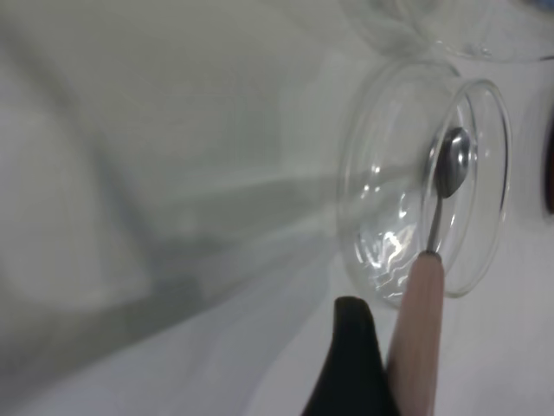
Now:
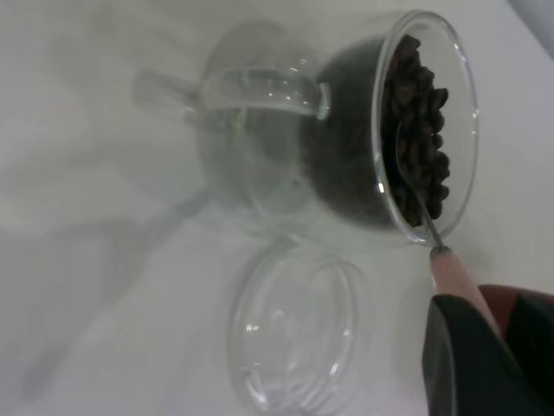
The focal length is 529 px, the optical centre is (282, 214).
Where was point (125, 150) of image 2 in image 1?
out of view
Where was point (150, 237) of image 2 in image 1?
[261, 81]
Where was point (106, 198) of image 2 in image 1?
[199, 26]
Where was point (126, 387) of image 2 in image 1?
[264, 284]
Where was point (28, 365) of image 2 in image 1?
[151, 284]
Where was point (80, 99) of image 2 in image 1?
out of view
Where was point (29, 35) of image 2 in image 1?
out of view
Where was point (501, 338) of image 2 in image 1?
on the gripper
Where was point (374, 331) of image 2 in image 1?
[490, 163]
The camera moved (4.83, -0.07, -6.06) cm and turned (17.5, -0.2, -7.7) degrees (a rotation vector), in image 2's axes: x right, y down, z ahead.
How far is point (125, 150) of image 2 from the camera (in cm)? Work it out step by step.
Match in image 1: out of view, so can't triangulate
Depth by eye ≈ 19.8 cm
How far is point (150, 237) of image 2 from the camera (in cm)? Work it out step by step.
Match in image 1: (261, 81)
Lens distortion: small
Corrected for the turn = (261, 81) rotated by (-17.5, 0.2, 7.7) degrees = (270, 243)
Shift in x = 270 - 150 = 120 px
Pixels from centre = 270 - 282 = -12 px
Depth = (focal length × move right - pixels from centre × move ahead) / shift = (529 × 4.83 - (-12) × (-6.06)) / 120 = (2555.07 - 72.72) / 120 = 2482.35 / 120 = 20.7 cm
